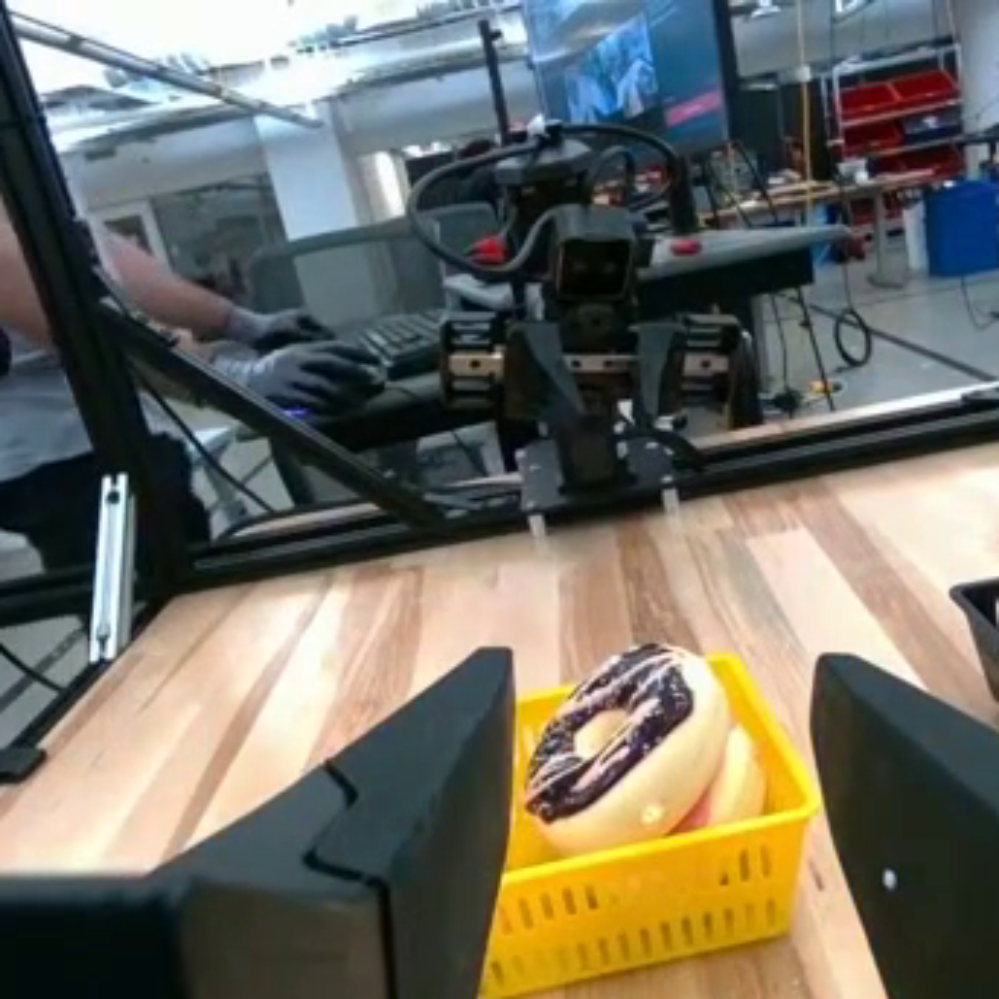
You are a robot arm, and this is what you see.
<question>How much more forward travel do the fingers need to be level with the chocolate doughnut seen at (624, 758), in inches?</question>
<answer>6.5 inches</answer>
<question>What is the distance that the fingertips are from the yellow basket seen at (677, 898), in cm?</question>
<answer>21.7 centimeters</answer>
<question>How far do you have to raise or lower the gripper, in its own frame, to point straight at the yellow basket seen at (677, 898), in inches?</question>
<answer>6.3 inches down</answer>
